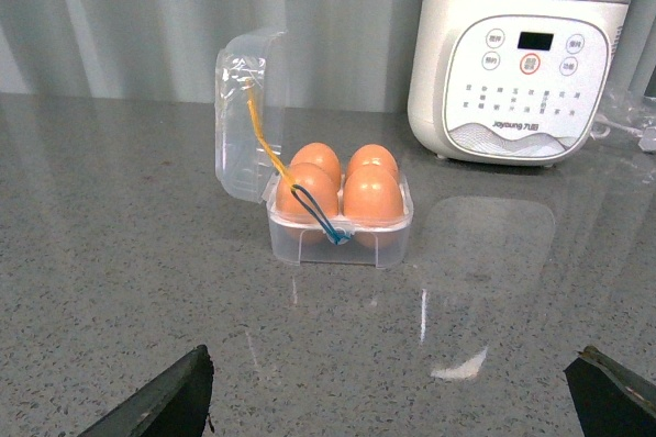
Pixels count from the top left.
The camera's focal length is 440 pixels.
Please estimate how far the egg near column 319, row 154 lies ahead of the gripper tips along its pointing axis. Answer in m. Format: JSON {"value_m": 0.241}
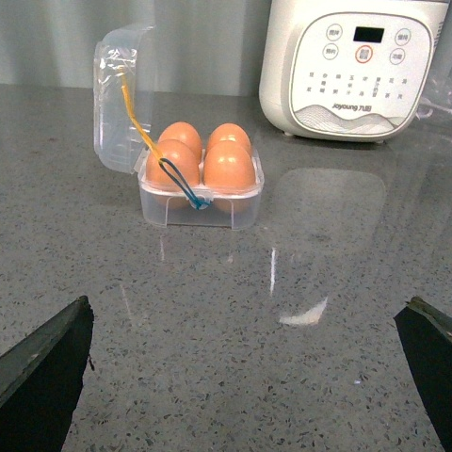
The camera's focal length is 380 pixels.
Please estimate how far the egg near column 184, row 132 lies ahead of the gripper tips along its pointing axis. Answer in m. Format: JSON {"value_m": 0.240}
